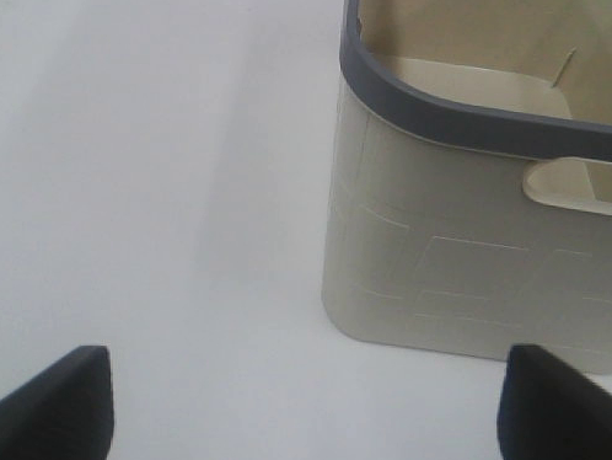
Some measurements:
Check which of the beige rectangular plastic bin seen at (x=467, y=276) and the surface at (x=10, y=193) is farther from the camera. The surface at (x=10, y=193)
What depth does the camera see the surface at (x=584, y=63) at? 53.5 cm
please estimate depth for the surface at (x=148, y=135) 48.4 cm
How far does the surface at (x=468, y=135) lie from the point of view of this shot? 23.5 cm
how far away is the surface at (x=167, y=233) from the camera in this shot 43.0 cm
